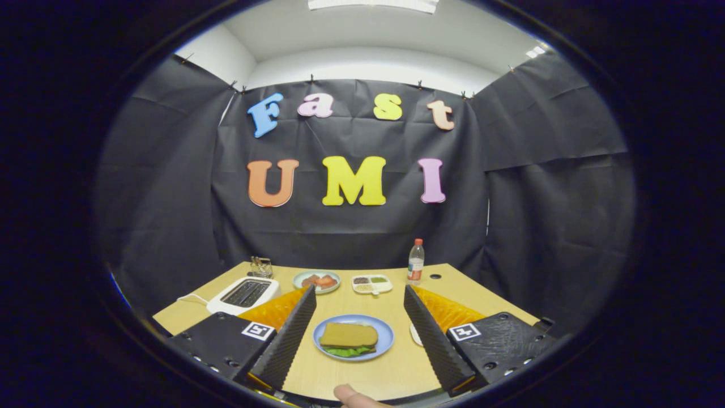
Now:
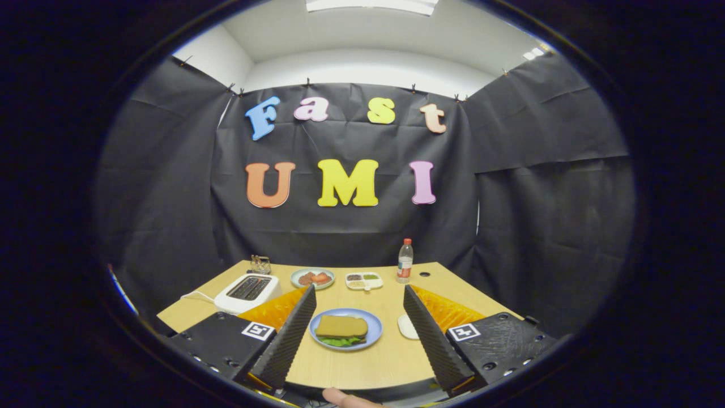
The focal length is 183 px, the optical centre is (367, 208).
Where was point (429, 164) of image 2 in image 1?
[438, 161]
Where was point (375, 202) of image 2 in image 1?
[382, 200]
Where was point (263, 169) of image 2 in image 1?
[266, 166]
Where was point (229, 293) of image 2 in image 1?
[224, 298]
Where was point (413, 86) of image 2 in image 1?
[420, 82]
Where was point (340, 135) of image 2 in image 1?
[345, 131]
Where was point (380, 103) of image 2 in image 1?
[387, 99]
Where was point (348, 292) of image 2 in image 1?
[354, 297]
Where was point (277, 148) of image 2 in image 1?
[280, 145]
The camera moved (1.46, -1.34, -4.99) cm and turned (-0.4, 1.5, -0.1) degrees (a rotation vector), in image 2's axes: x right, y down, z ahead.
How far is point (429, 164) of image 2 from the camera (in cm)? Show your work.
In image 1: (438, 161)
Lens distortion: too large to triangulate
Estimated depth ≈ 109.6 cm
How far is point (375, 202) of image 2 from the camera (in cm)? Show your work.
In image 1: (382, 200)
Lens distortion: small
With the camera's turn undone = (382, 200) rotated by (0.4, -1.5, 0.1) degrees = (377, 199)
Disparity in y = 199 − 202 = -3 px, too small to triangulate
Estimated depth ≈ 107.0 cm
